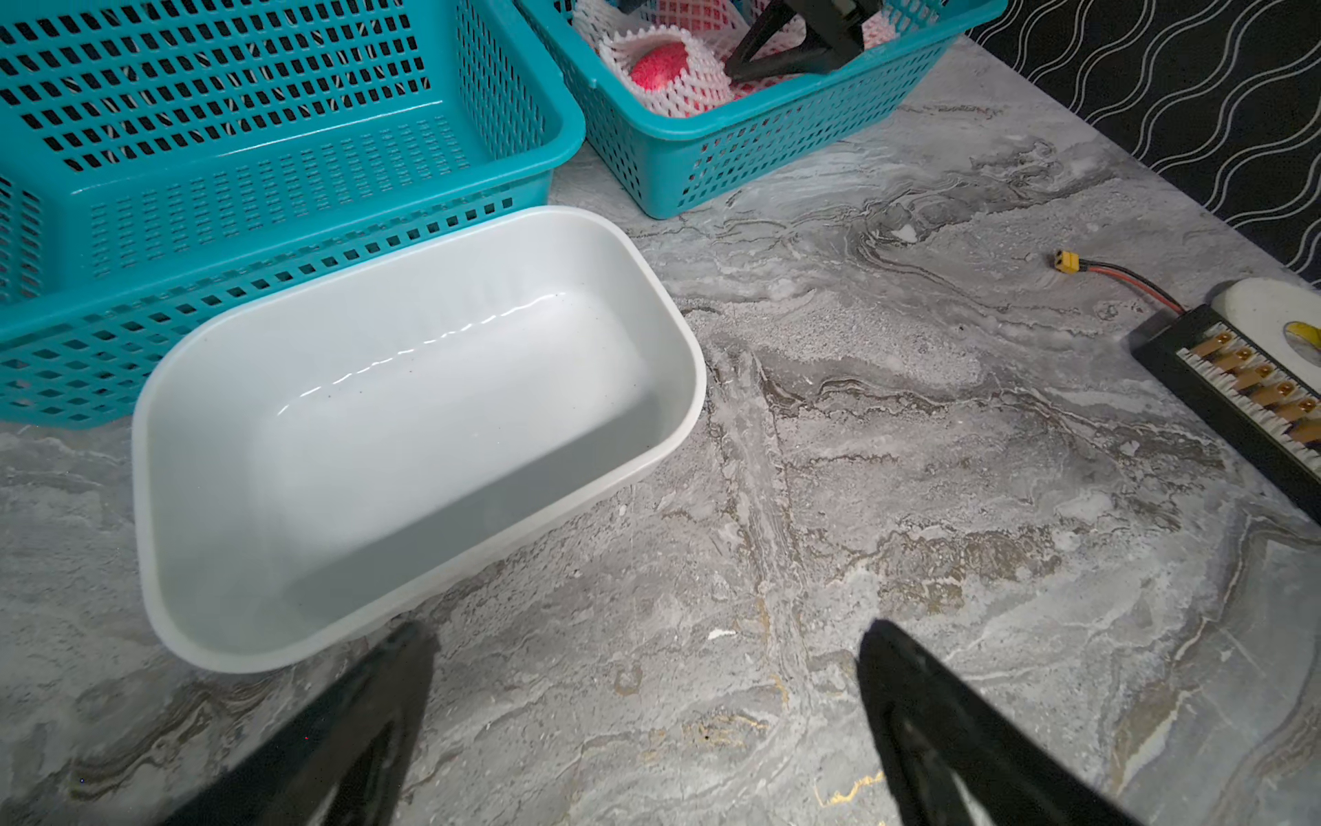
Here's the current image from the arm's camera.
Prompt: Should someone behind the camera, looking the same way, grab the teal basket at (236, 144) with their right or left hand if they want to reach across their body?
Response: right

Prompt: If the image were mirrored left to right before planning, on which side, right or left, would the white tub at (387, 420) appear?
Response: right

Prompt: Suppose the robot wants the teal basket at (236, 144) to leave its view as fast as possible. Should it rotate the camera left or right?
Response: right

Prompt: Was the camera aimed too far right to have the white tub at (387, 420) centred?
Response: yes

